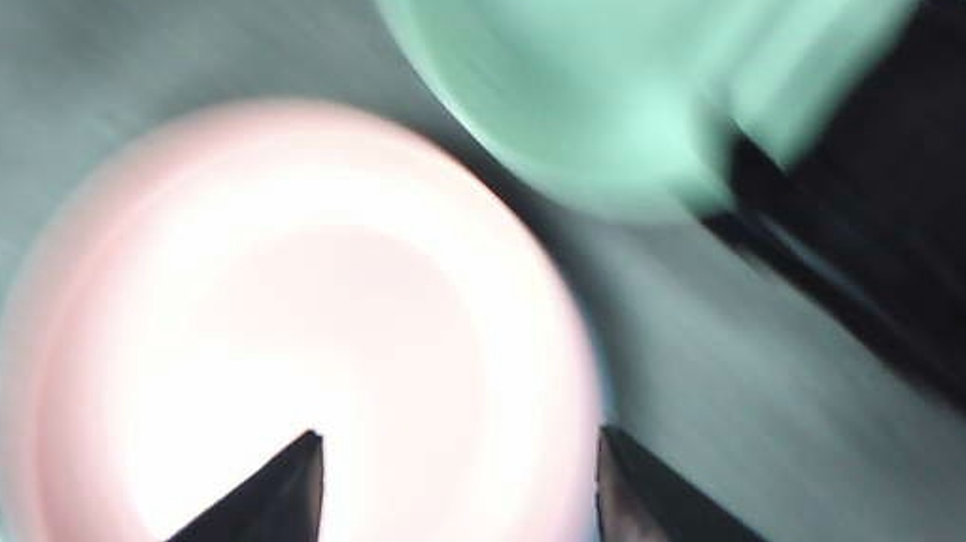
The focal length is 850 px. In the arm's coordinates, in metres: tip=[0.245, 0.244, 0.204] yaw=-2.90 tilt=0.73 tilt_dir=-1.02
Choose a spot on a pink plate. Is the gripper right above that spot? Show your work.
Pink plate: pixel (290, 389)
Spot straight below the gripper: (589, 500)
Gap right in the image ≈ -0.105 m
Gap up in the image ≈ 0.037 m
Image right, in the arm's axes = (cos(yaw), sin(yaw)) = (cos(-2.90), sin(-2.90)) = (-0.971, -0.239)
Image up, in the arm's axes = (-sin(yaw), cos(yaw)) = (0.239, -0.971)
Move = gap right * image right + gap up * image up = -0.105 * (-0.971, -0.239) + 0.037 * (0.239, -0.971) = (0.111, -0.011) m
New position = tip + move = (0.245, 0.244) + (0.111, -0.011) = (0.356, 0.233) m
Length of the move = sqrt(0.111^2 + (-0.011)^2) = 0.112 m
Lined up (within 0.02 m)? 0.112 >= 0.02, so no
